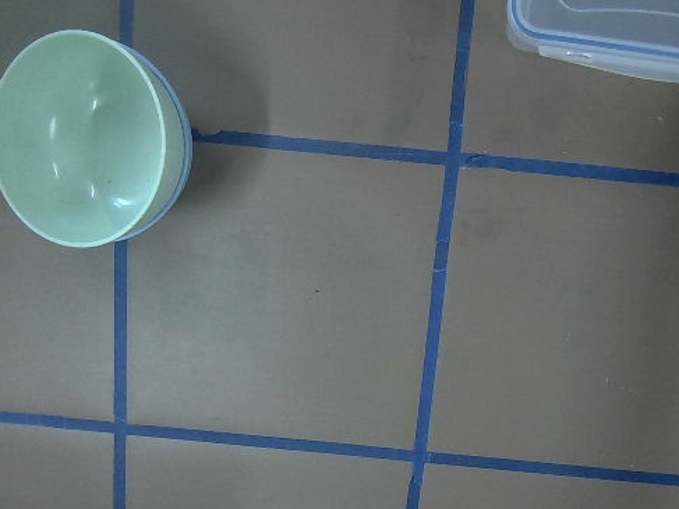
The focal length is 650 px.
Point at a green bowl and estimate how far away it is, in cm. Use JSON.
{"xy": [88, 126], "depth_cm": 48.2}
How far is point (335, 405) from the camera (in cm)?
52.4
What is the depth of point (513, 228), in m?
0.49
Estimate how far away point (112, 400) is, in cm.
52.8
